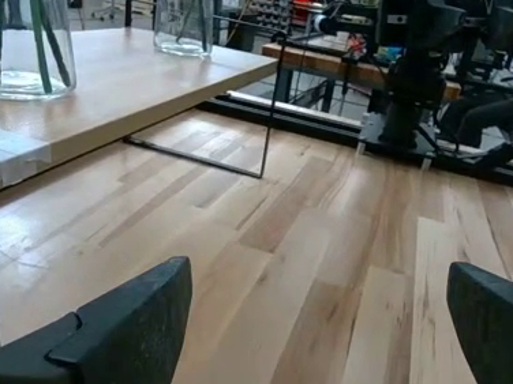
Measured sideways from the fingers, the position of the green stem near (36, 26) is 15 cm left.
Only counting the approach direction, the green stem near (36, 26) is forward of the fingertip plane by 16 cm.
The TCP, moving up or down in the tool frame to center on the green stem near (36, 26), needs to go 7 cm up.
